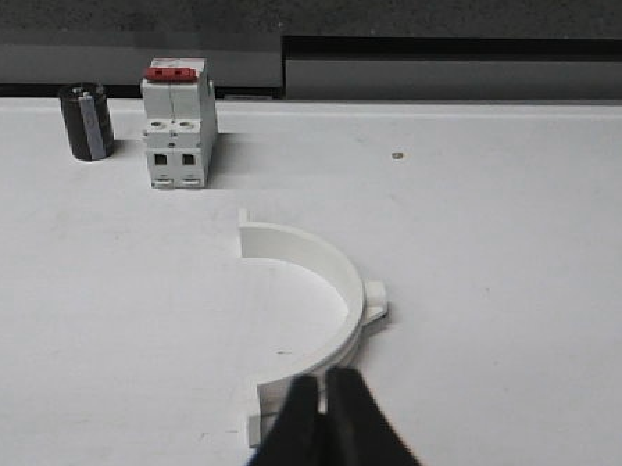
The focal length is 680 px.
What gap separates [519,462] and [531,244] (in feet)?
0.510

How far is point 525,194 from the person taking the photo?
1.457ft

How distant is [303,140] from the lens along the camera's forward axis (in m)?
0.504

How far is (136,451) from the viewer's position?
284 millimetres

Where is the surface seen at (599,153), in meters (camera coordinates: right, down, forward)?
(0.206, -0.057, 0.489)

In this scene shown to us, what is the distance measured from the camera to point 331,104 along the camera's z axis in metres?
0.552

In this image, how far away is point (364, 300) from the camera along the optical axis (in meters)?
0.334

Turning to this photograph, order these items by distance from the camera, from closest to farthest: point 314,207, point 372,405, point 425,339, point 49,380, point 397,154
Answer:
point 372,405 → point 49,380 → point 425,339 → point 314,207 → point 397,154

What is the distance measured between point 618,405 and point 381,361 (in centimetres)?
10.7

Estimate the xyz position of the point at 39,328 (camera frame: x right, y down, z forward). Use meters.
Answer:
(-0.135, 0.047, 0.343)

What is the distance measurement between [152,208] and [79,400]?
15.2 centimetres

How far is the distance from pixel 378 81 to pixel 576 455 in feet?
1.166

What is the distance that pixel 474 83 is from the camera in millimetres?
560

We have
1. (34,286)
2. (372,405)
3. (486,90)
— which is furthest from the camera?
(486,90)

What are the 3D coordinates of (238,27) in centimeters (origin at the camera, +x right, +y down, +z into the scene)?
(-5.4, -15.2, 50.8)

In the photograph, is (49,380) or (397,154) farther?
(397,154)

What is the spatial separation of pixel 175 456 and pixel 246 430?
0.031 meters

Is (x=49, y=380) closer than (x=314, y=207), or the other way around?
(x=49, y=380)

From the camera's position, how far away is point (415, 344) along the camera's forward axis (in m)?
0.335

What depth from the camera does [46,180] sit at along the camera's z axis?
1.487ft

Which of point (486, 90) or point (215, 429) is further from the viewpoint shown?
point (486, 90)

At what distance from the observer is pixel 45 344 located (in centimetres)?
33.3

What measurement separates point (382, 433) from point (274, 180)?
14.69 inches
